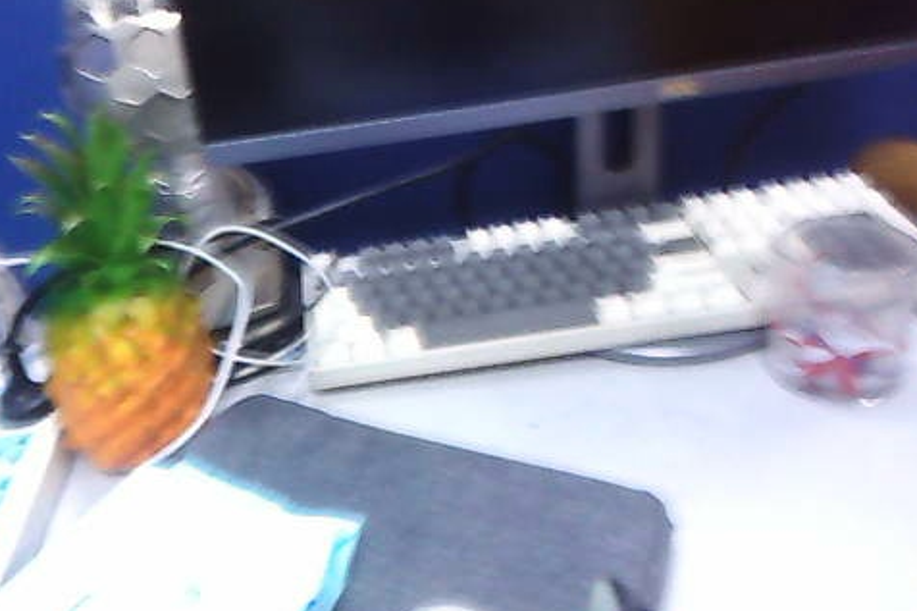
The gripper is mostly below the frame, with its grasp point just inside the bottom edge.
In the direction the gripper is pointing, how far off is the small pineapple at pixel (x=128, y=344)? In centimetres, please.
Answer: 34.8 centimetres.
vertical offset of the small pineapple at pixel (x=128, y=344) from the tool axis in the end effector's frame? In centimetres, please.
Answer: Down: 21.9 centimetres.
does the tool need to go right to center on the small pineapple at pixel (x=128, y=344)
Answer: No.
